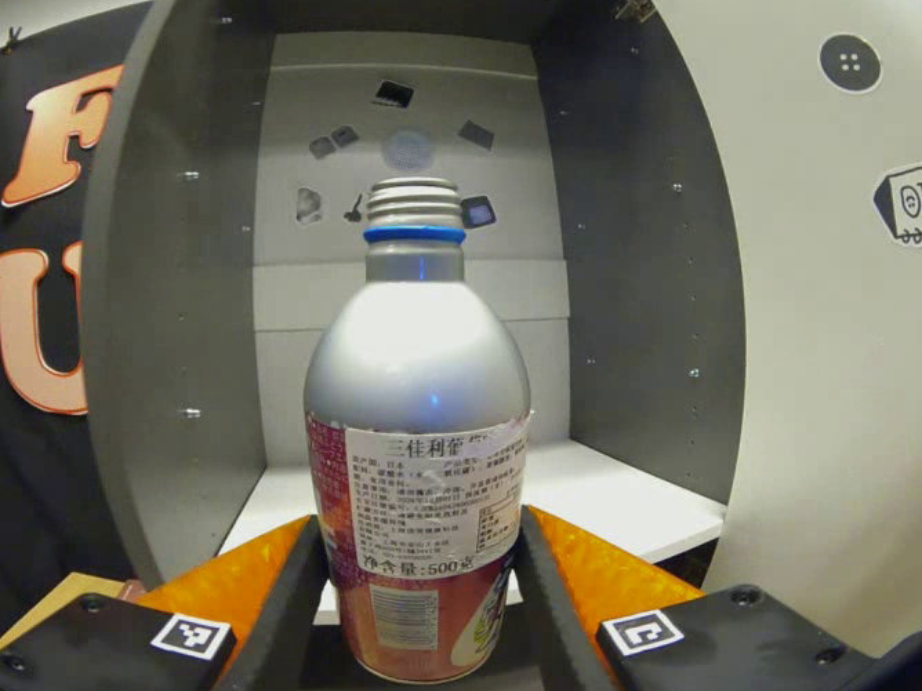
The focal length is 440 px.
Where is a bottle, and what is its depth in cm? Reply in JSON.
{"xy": [417, 436], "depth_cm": 9.4}
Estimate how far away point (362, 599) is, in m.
0.10
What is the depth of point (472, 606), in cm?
10.4
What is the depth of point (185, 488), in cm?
21.7
